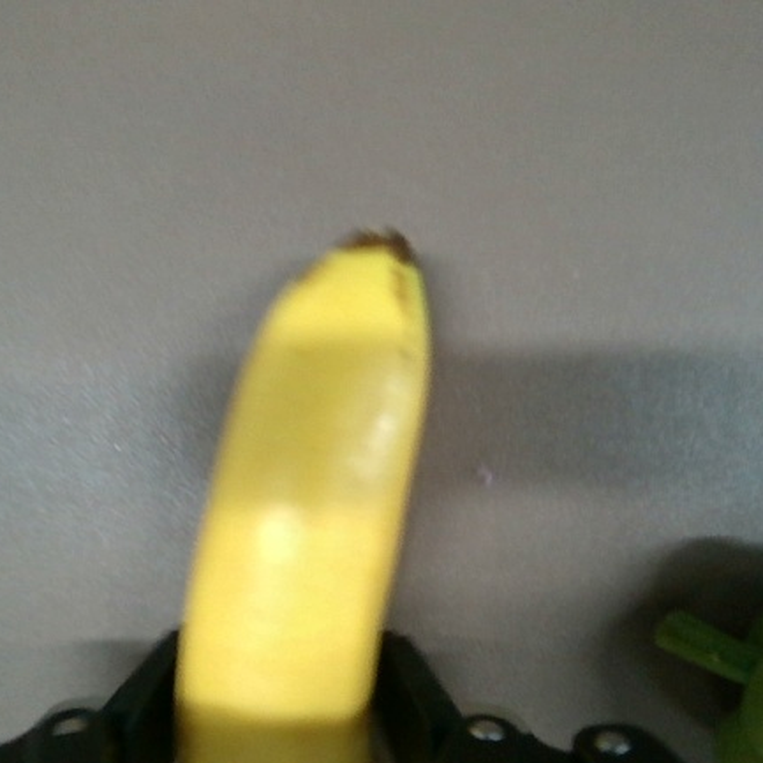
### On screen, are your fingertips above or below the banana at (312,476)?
Below

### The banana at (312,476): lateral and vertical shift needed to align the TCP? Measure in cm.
Right 0.7 cm / up 5.8 cm

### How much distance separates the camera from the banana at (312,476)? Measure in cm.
Roughly 11.8 cm

